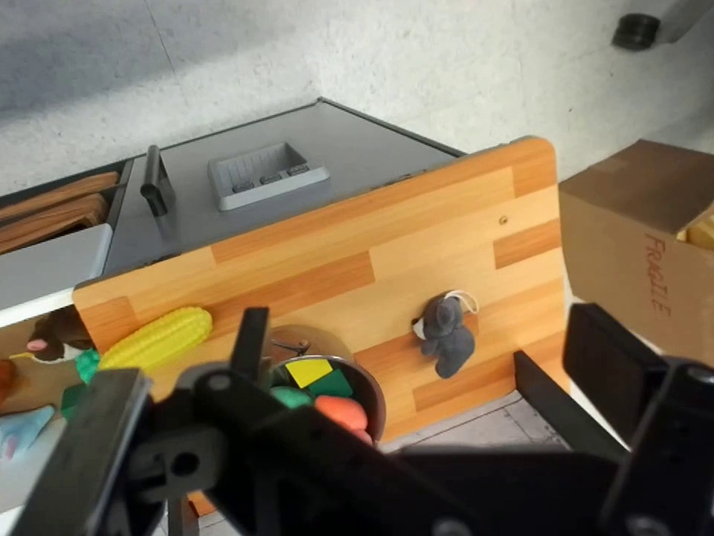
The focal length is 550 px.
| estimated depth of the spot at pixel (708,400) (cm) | 10.3 |
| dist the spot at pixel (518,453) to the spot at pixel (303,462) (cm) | 3.7 |
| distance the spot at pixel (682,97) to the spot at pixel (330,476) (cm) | 130.2 |
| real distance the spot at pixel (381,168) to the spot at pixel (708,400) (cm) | 42.2 |
